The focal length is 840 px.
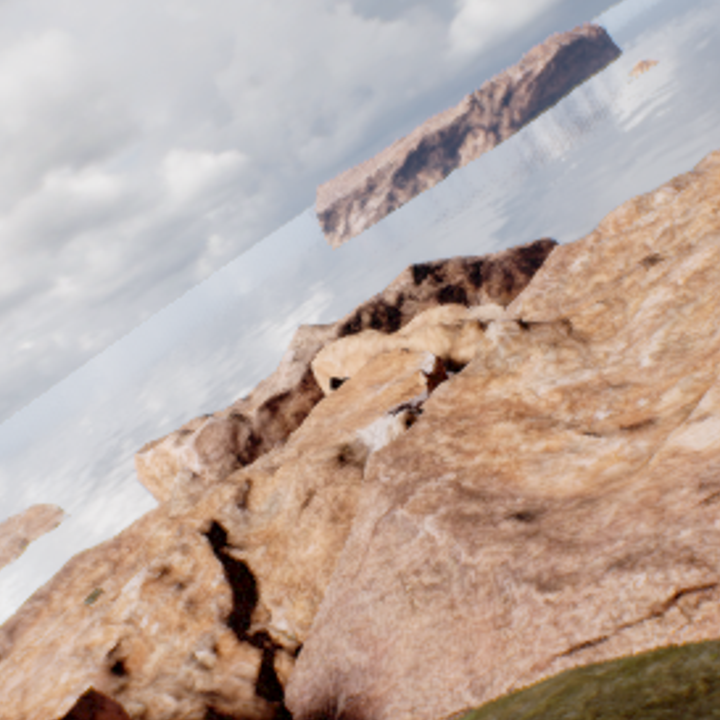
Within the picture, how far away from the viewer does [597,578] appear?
81.4 ft

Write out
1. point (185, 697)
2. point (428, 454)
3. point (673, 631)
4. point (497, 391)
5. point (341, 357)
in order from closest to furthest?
1. point (673, 631)
2. point (185, 697)
3. point (428, 454)
4. point (497, 391)
5. point (341, 357)

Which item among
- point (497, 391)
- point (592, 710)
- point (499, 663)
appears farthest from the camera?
point (497, 391)

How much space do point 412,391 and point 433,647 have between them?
29.4 m

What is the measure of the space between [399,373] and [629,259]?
20.1m

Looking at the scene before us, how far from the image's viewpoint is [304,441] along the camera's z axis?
65.1 meters

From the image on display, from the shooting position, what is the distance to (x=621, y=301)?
47256 mm

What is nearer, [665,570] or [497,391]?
[665,570]

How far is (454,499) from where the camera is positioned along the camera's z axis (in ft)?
114

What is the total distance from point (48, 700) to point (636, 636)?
111 feet

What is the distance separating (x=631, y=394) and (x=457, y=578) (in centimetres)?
1229

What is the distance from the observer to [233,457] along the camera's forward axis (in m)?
78.7

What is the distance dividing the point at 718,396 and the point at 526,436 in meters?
9.91

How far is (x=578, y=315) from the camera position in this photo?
4868 centimetres

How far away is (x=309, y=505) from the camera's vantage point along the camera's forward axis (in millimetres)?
46736

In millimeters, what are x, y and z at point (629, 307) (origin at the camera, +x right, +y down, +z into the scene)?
(14428, -2716, 45623)

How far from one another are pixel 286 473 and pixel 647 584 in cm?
3382

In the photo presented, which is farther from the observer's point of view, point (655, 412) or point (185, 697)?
point (185, 697)

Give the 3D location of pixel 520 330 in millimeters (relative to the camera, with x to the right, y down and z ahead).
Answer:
(8993, -1505, 47446)

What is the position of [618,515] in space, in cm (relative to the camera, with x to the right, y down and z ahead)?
(825, 504, 2704)

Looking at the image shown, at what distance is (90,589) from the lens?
6919 centimetres

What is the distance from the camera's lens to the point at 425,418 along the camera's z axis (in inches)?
1811

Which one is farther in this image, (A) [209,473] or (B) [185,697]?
(A) [209,473]
